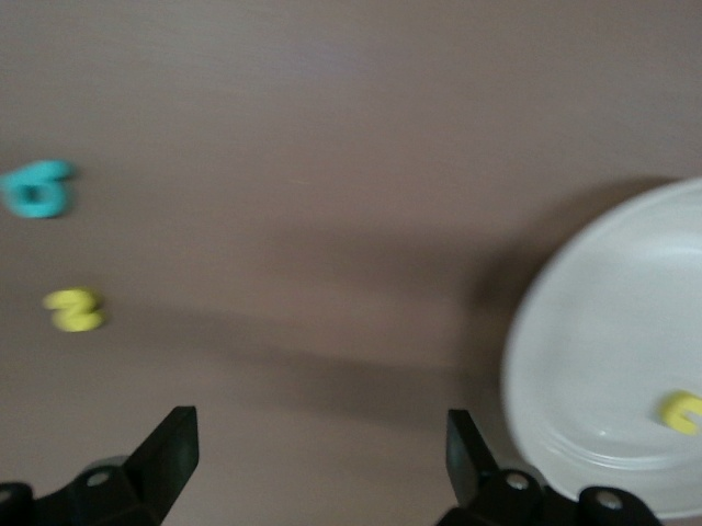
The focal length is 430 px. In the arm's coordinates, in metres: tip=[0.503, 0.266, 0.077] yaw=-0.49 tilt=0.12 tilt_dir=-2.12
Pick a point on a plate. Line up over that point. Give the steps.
Plate: pixel (606, 336)
Going straight down, the gripper lands at: (334, 334)
Offset right in the image ~ 0.152 m
Offset up in the image ~ 0.000 m
Image right, in the arm's axes = (cos(yaw), sin(yaw)) = (cos(-0.49), sin(-0.49)) = (0.882, -0.471)
Image up, in the arm's axes = (-sin(yaw), cos(yaw)) = (0.471, 0.882)
Move = offset right * image right + offset up * image up = 0.152 * (0.882, -0.471) + 0.000 * (0.471, 0.882) = (0.134, -0.072) m
New position = tip + move = (0.503, 0.266) + (0.134, -0.072) = (0.637, 0.194) m
Length of the move = sqrt(0.134**2 + (-0.072)**2) = 0.152 m
Lined up before the move (within 0.02 m)? 0.152 >= 0.02, so no
